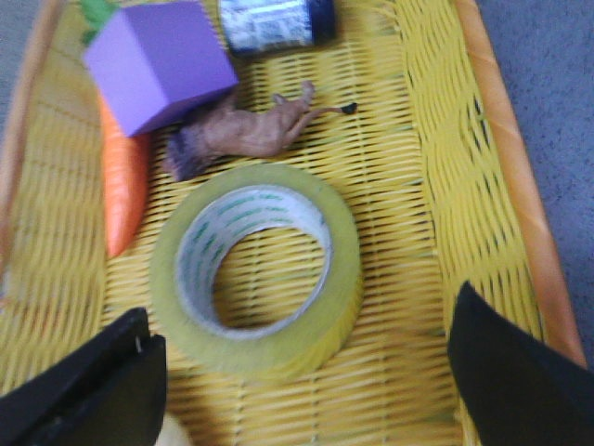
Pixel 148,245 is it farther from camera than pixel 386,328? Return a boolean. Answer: True
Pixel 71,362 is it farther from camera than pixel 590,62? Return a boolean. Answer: False
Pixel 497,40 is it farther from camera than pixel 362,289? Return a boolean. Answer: True
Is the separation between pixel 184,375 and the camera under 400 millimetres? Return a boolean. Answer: True
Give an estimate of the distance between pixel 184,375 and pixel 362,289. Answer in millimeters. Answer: About 114 millimetres
